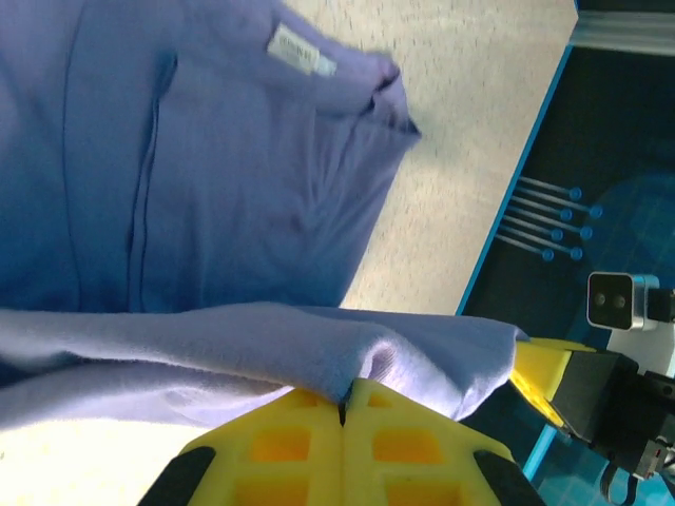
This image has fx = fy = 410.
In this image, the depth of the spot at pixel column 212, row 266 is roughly 10.4 inches.
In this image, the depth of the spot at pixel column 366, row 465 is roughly 2.3 inches.
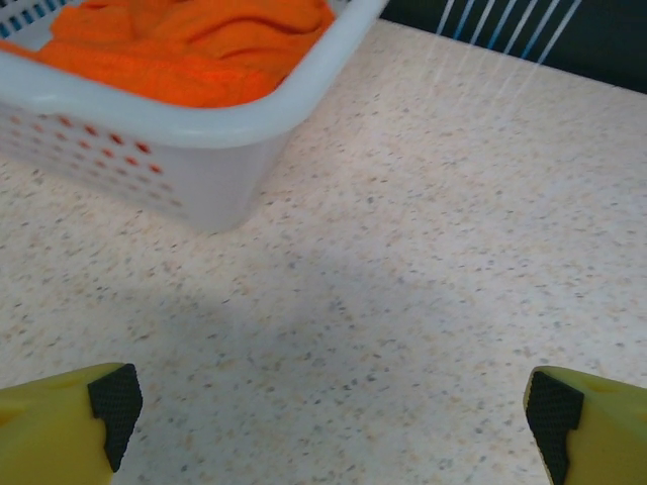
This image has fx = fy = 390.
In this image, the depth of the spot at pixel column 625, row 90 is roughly 15.4 inches.
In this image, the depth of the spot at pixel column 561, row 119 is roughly 13.3 inches.
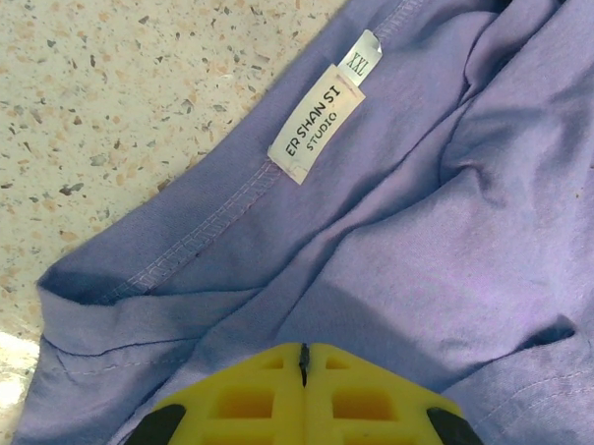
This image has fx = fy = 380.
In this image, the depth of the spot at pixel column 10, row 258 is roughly 4.3 inches.
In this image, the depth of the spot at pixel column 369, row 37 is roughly 5.3 inches.
